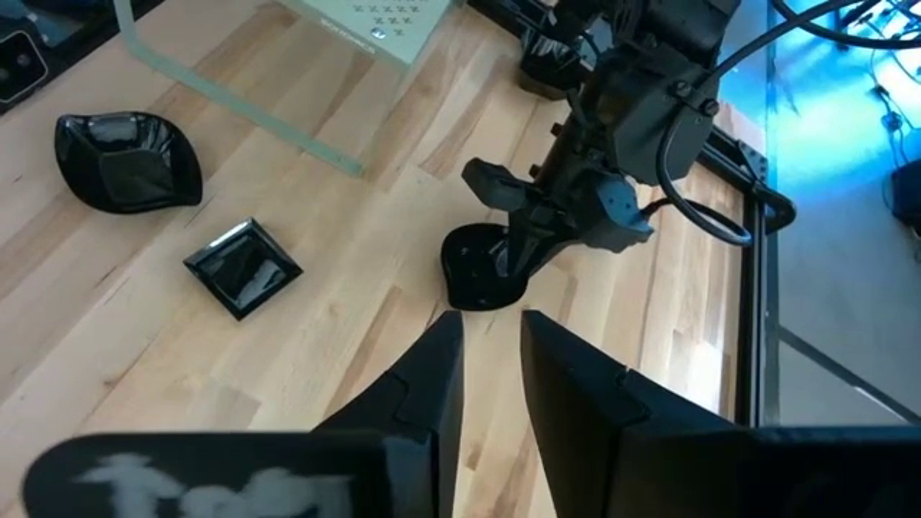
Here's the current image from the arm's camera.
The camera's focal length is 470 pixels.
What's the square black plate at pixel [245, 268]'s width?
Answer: About 60 mm.
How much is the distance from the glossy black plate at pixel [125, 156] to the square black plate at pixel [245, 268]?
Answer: About 121 mm.
